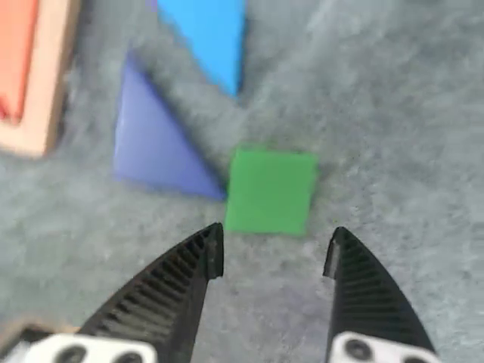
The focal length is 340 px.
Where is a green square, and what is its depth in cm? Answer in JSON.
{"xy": [271, 189], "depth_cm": 14.1}
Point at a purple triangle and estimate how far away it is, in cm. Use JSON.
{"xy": [156, 144], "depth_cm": 13.5}
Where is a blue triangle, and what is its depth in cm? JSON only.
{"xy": [207, 38], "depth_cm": 12.7}
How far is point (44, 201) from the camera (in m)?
0.148
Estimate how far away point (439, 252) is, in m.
0.172
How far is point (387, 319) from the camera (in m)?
0.084
